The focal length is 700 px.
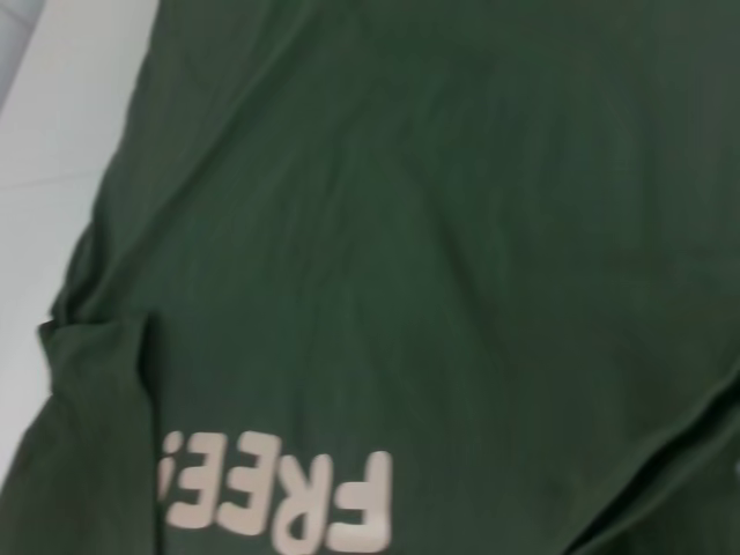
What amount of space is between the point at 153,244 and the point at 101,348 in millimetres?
84

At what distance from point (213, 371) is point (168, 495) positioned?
0.076 metres

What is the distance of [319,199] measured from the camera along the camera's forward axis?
0.438 m

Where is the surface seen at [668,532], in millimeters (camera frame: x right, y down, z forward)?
(107, 93, 261)

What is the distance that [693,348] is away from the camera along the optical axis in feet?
0.919

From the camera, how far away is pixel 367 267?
39.5cm

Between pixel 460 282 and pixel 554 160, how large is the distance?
77 mm

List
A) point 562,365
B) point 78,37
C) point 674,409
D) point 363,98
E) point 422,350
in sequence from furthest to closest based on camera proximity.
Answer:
point 78,37 > point 363,98 > point 422,350 > point 562,365 > point 674,409

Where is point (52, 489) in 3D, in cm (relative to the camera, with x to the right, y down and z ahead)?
(-21.1, 13.7, 46.1)

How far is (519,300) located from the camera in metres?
0.333

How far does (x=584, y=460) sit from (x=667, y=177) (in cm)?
13.1

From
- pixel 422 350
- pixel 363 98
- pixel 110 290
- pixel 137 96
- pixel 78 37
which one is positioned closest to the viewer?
pixel 422 350

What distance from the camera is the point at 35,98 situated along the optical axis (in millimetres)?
748

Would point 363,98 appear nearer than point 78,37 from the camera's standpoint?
Yes

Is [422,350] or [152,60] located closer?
[422,350]

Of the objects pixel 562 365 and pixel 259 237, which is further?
pixel 259 237

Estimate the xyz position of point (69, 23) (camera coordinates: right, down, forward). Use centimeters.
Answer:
(-33.4, -27.9, 77.0)

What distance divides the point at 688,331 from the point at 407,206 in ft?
0.548

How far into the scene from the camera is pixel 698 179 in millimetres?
306

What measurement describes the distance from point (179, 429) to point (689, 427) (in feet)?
0.957

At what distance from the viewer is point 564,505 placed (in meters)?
0.285

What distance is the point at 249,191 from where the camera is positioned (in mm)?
481

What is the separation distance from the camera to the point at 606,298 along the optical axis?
1.013ft
